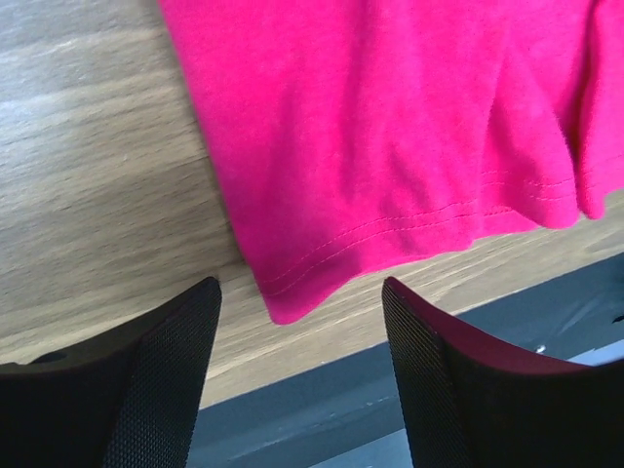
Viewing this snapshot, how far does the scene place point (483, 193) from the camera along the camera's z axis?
167 mm

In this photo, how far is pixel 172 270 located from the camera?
0.466 feet

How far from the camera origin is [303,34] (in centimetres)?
10.3

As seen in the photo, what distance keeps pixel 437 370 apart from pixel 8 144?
0.400 ft

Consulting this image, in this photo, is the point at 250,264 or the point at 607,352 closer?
the point at 250,264

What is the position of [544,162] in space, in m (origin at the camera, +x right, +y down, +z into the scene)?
(0.087, -0.029, 0.144)

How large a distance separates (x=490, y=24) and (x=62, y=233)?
14.8 centimetres

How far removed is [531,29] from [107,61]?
0.133 m

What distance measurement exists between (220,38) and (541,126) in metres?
0.114

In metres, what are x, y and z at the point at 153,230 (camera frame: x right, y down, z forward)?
(-0.055, -0.003, 0.130)

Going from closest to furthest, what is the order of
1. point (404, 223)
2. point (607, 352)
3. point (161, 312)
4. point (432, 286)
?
point (161, 312), point (404, 223), point (432, 286), point (607, 352)

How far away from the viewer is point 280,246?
0.140m

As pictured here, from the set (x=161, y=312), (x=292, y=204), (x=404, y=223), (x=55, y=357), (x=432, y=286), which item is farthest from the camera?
(x=432, y=286)

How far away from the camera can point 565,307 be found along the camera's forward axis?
0.894 feet

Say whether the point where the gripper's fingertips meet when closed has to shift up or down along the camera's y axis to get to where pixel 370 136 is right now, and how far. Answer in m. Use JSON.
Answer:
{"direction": "up", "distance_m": 0.050}

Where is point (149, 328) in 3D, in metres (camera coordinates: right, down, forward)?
(-0.041, 0.022, 0.093)

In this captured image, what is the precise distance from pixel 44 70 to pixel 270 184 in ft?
0.216

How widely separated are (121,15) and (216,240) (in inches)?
2.92

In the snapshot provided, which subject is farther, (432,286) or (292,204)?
(432,286)

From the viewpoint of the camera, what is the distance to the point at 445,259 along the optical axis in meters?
0.193

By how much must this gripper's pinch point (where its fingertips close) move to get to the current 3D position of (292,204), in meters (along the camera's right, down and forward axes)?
(-0.002, -0.028, -0.018)

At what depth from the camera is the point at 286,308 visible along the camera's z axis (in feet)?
0.501

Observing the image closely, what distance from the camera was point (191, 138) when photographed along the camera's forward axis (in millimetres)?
115

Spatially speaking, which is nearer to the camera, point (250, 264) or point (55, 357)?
point (55, 357)

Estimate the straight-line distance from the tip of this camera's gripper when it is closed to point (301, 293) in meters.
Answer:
0.006

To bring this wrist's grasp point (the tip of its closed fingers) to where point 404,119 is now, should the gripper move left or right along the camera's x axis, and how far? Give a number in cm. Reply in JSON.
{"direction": "right", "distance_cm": 3.5}

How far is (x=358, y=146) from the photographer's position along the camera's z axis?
125 mm
